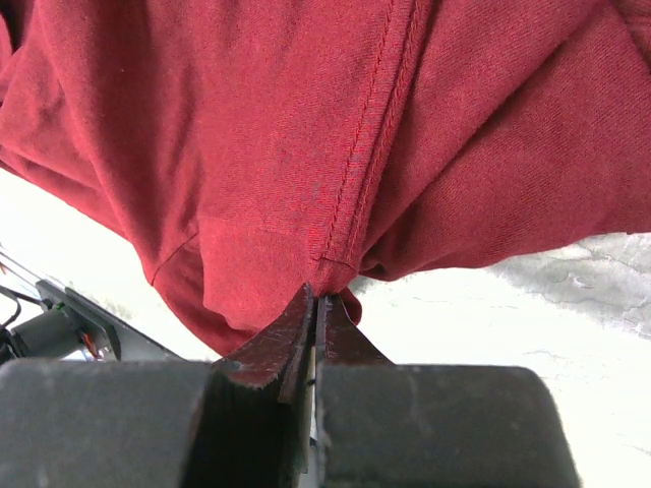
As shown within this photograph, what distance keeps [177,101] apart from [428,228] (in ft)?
0.464

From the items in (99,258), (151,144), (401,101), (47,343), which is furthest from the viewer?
(47,343)

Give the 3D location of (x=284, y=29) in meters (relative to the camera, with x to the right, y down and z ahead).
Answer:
(-0.018, -0.077, 0.143)

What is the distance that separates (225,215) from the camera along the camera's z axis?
177 millimetres

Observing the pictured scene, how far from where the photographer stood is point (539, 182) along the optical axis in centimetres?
11.0

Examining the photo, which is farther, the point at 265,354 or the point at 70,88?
the point at 70,88

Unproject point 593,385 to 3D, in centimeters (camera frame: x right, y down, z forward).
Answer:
(9.9, 5.5, 15.0)

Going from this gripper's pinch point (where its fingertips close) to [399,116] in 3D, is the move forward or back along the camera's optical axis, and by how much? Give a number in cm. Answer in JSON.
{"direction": "back", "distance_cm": 3.4}

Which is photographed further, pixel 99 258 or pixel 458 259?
pixel 99 258

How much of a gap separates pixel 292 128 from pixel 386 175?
1.60 inches

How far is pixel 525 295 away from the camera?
0.152 m

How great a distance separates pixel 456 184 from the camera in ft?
0.387

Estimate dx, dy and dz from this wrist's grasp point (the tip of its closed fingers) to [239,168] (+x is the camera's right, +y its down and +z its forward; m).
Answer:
(-0.036, -0.051, 0.027)

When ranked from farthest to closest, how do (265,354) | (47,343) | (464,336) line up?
(47,343), (464,336), (265,354)

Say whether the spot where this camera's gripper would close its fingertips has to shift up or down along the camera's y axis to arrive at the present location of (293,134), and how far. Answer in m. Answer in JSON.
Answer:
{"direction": "up", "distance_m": 0.056}

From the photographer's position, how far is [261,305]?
0.569 ft

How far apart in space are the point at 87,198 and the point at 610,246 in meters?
0.342

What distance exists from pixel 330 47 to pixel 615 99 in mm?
81

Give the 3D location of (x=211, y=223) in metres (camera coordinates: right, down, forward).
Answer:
(-0.058, -0.009, 0.190)

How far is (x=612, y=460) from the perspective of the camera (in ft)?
0.518

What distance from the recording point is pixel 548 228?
0.116 m

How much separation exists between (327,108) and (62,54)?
134 millimetres

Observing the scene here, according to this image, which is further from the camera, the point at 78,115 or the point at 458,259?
the point at 78,115

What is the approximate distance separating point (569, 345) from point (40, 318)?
1.836 ft

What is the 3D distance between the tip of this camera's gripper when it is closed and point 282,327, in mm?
52

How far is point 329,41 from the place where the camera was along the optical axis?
126 mm

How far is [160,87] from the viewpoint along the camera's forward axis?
0.631 ft
